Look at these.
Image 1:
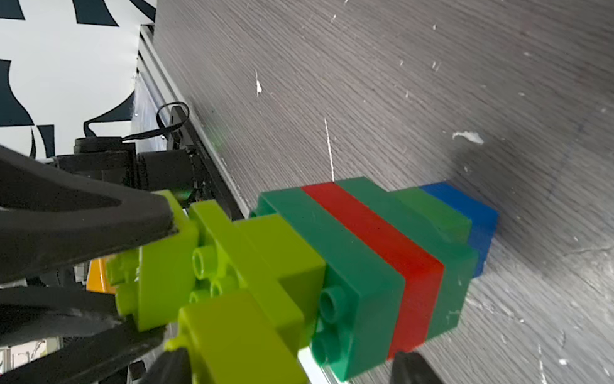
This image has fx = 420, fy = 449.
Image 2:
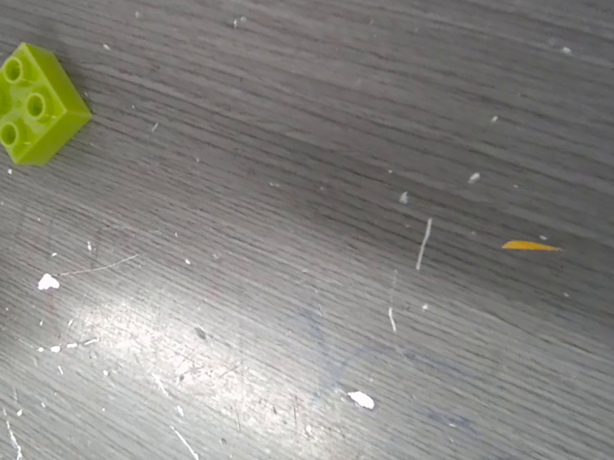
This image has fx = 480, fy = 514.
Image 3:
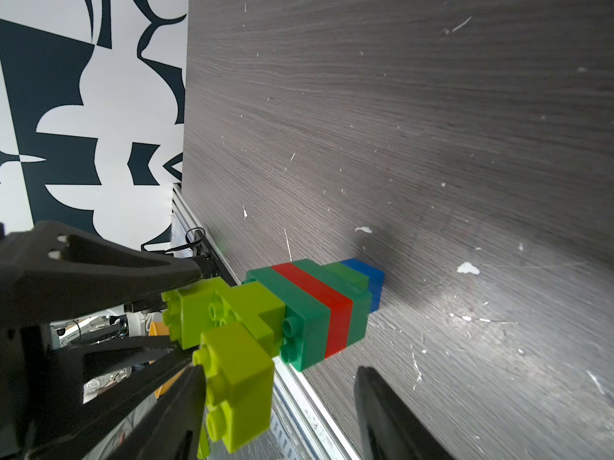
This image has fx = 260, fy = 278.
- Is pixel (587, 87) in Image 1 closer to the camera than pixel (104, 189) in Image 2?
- Yes.
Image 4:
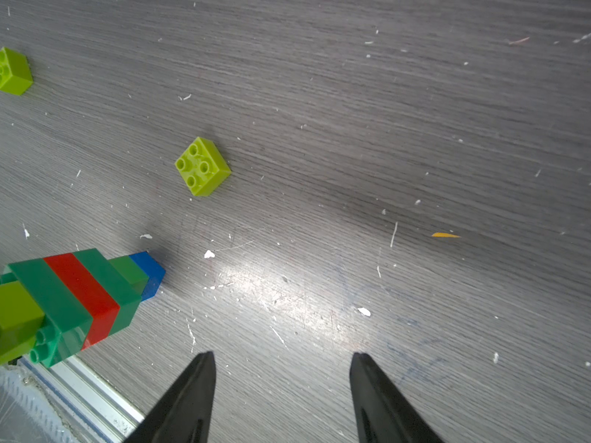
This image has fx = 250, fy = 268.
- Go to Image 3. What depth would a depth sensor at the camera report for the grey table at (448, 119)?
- 16.5 cm.
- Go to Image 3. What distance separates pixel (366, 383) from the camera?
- 8.3 cm.
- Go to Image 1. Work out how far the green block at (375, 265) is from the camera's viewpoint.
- 14.4 cm.
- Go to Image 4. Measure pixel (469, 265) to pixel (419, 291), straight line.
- 3.4 cm.
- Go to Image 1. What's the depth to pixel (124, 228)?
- 12.4 cm.
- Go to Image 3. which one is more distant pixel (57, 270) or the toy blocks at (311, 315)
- The toy blocks at (311, 315).
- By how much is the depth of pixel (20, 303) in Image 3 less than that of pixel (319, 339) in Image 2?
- 10.0 cm.
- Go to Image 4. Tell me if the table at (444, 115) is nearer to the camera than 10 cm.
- No.
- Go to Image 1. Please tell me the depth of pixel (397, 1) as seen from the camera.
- 22.3 cm.
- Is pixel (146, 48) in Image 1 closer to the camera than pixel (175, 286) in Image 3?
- No.
